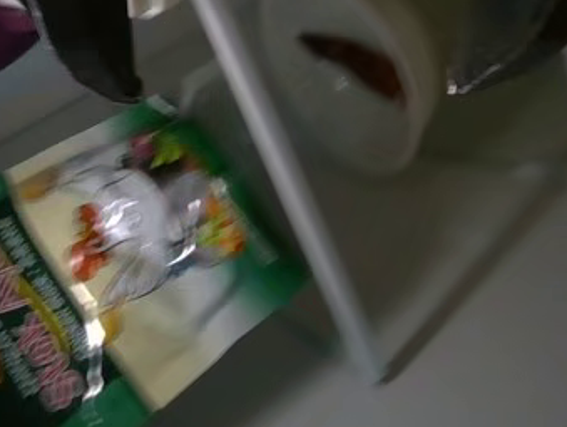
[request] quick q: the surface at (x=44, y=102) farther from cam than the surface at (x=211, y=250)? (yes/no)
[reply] Yes
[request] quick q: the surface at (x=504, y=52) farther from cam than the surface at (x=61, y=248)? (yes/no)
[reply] No
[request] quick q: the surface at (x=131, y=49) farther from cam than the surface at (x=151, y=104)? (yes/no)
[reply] No
